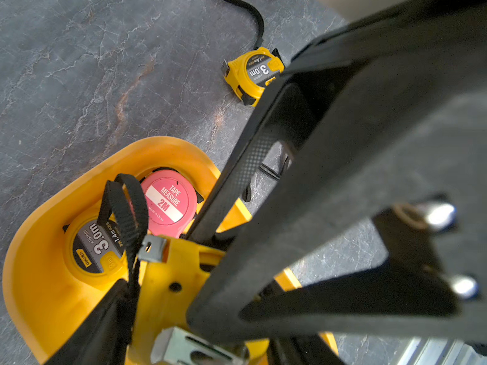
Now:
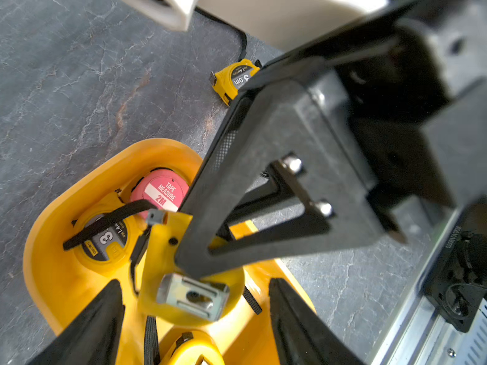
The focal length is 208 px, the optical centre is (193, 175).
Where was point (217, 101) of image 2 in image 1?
[228, 94]
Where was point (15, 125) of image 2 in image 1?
[2, 114]
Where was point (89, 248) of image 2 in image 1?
[81, 257]
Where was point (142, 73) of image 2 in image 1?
[146, 59]
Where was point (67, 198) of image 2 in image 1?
[55, 204]
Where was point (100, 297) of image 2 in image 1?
on the gripper
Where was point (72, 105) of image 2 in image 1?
[67, 93]
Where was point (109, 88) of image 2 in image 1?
[109, 75]
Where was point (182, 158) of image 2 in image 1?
[188, 158]
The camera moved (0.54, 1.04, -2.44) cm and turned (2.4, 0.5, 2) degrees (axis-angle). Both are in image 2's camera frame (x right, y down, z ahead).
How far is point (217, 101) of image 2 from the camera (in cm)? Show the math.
Same point in image 1: (228, 94)
Lens distortion: small, but non-square pixels can throw off triangulation
Estimated depth ≈ 28.4 cm
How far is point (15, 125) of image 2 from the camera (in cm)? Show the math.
Same point in image 1: (2, 114)
Lens distortion: small
Corrected for the turn = (2, 114) rotated by (-2.4, -0.5, -2) degrees = (-1, 130)
Shift in x = -1 - 15 = -16 px
Pixels from centre = -1 - 193 = -194 px
Depth = (focal length · move right - pixels from centre · move ahead) / shift = (208 · 0.54 - (-194) · (-2.44)) / (-16) = (112.32 - 473.36) / (-16) = -361.04 / (-16) = 22.6 cm
